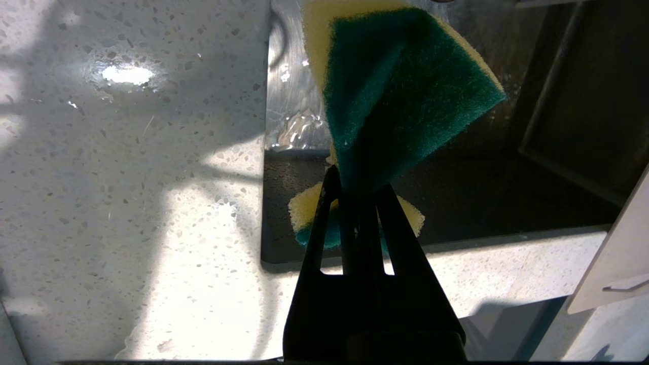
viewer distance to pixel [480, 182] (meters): 0.441
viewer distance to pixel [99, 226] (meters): 0.194
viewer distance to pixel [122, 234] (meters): 0.201
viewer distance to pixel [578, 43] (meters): 0.468
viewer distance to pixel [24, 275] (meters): 0.193
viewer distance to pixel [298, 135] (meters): 0.428
